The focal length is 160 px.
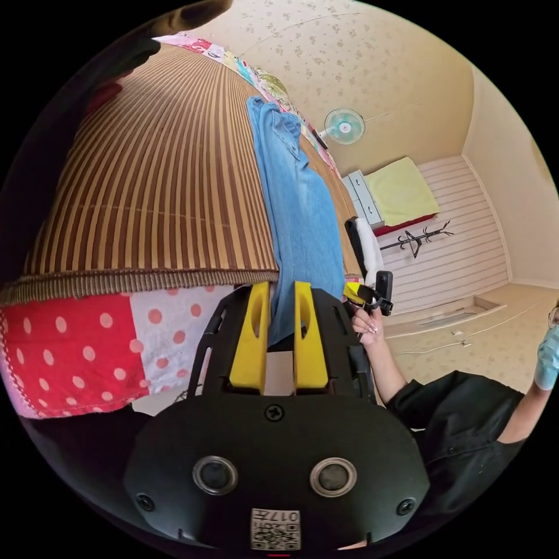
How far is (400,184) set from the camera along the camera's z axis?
6.056ft

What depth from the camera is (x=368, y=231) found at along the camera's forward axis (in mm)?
804

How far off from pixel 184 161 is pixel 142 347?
0.572ft

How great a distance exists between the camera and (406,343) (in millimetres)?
1462

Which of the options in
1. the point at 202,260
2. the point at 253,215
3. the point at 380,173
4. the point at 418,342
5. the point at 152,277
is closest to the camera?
the point at 152,277

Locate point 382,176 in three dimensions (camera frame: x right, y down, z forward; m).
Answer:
(1.605, -1.757, 1.975)

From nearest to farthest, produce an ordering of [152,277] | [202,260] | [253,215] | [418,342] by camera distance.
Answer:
[152,277] → [202,260] → [253,215] → [418,342]

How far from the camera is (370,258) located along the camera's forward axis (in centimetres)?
81.1

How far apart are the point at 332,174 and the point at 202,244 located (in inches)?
51.10

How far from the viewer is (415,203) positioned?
179.5 cm

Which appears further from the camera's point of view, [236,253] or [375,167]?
[375,167]

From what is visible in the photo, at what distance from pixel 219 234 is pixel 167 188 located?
65 mm

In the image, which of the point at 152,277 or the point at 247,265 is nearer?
the point at 152,277

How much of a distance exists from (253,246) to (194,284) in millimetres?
82

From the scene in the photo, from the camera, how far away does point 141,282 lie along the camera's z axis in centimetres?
8.3

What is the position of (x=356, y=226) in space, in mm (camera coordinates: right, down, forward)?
(409, -331, 823)

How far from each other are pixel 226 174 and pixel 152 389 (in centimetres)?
23.4

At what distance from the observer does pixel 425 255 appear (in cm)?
208.0

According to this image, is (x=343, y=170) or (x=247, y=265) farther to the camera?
(x=343, y=170)

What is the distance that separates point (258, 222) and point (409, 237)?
9.636 ft

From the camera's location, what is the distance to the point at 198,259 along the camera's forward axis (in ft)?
0.40

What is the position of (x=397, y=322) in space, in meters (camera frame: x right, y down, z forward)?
(2.043, 0.638, 2.456)

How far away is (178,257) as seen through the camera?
4.22 inches
